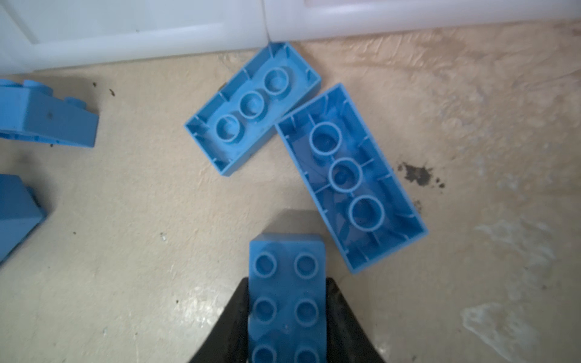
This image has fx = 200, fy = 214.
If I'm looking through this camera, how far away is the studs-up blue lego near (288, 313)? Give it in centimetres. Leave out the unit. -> 7.9
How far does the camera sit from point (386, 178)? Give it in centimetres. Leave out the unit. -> 8.0
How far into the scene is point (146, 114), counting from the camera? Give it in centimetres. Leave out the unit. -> 12.1
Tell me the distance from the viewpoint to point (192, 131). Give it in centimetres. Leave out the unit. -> 10.3
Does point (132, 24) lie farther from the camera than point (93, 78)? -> no
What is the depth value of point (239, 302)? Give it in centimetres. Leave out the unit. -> 7.8
